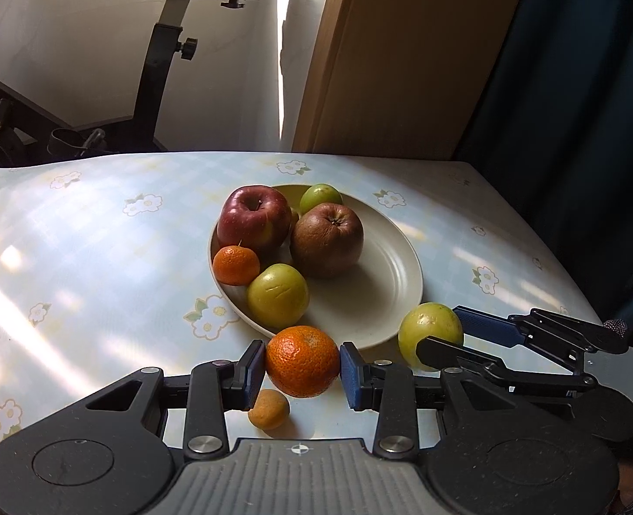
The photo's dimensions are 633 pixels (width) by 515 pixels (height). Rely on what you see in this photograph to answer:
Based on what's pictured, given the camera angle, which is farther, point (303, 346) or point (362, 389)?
point (303, 346)

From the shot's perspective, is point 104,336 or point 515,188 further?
point 515,188

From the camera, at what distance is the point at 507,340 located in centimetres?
20.0

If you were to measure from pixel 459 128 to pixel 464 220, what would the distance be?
238 mm

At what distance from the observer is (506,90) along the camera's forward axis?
0.480 m

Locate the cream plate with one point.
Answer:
(398,263)

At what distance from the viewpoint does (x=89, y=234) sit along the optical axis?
27.0 cm

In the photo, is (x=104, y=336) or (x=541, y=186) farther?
(x=541, y=186)

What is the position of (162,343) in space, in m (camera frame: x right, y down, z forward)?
(-0.117, 0.064, 0.221)

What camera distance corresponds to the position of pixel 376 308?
285 millimetres

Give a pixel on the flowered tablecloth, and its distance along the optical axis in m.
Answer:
(89, 255), 0.254 m

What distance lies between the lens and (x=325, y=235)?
257 millimetres

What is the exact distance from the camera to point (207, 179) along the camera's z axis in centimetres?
37.0

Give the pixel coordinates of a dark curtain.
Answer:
[575, 107]

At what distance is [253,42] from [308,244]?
0.857 meters

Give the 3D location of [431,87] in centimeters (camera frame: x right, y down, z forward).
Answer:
(19.4, -28.4, 46.5)

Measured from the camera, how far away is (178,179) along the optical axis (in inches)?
14.10

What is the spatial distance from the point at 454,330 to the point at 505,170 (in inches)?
20.42

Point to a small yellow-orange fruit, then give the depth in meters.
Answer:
(269, 408), 0.188 meters

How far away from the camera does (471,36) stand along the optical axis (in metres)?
0.400
